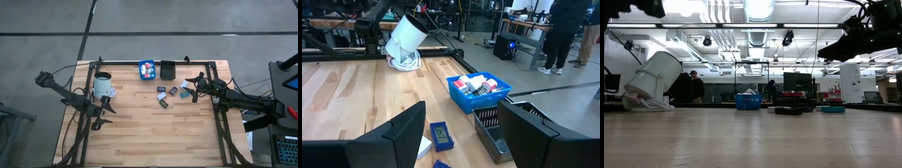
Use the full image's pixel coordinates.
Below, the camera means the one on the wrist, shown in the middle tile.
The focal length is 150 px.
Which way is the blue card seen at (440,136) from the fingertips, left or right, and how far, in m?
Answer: left: 0.031
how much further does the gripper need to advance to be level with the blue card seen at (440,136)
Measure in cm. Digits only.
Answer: 15.2
